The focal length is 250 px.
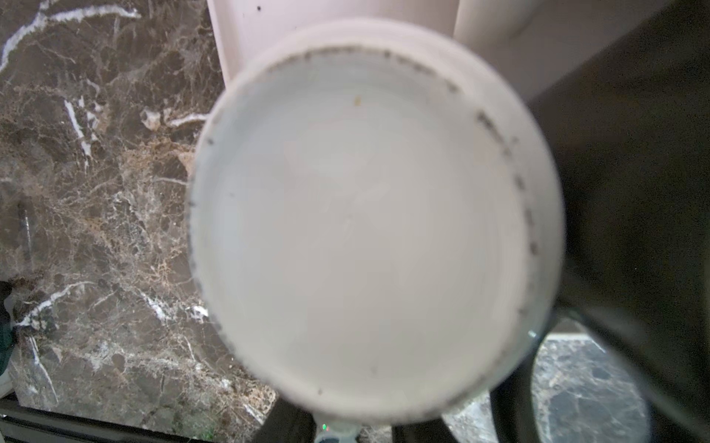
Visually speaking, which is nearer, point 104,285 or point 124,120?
point 124,120

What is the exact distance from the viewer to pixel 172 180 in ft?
0.54

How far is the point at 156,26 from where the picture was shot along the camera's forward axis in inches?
5.83

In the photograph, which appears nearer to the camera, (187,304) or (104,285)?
(187,304)

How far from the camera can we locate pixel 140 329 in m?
0.20

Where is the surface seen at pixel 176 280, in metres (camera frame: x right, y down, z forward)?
(-0.129, 0.042, 0.179)

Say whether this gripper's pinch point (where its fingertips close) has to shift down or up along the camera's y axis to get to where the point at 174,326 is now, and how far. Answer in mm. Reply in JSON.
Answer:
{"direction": "down", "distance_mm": 26}

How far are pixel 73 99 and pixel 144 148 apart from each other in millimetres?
69

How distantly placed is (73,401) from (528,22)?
0.45 metres

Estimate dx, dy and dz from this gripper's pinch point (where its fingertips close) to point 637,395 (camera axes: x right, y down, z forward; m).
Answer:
(0.131, 0.025, 0.019)

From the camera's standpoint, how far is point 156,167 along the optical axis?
0.17 meters

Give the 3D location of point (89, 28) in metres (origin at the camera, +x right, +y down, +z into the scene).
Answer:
(-0.173, -0.117, 0.161)

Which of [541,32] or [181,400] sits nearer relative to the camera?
[541,32]

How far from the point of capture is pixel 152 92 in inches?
6.17

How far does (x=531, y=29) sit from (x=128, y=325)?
0.32 metres

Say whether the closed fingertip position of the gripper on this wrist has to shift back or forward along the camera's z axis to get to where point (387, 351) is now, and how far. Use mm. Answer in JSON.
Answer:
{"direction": "back", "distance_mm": 42}

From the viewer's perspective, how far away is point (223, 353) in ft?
0.59

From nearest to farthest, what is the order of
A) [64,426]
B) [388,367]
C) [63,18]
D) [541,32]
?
[388,367]
[541,32]
[63,18]
[64,426]

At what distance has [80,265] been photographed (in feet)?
0.68

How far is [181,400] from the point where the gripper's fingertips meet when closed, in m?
0.20

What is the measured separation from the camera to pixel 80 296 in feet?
0.70

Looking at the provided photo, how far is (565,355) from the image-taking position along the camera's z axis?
0.12 meters

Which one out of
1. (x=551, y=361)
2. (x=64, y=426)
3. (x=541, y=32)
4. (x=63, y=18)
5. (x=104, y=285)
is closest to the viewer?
(x=541, y=32)

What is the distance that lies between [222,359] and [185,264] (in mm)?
70

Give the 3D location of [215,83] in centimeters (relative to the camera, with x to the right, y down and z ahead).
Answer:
(-8.1, -7.4, 14.4)

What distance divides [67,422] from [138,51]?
34.8 centimetres

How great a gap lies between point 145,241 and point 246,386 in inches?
4.87
